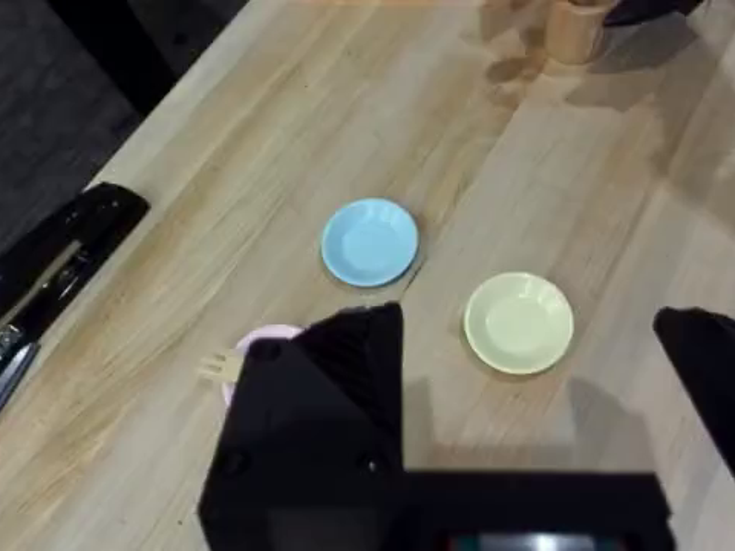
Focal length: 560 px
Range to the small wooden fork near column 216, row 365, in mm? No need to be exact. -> approximately 444 mm
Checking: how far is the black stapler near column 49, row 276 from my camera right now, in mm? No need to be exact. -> approximately 472 mm
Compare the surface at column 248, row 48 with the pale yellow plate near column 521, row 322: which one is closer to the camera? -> the pale yellow plate near column 521, row 322
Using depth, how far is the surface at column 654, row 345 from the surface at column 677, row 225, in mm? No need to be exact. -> approximately 103 mm
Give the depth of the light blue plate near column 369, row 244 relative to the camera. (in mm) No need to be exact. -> approximately 460 mm
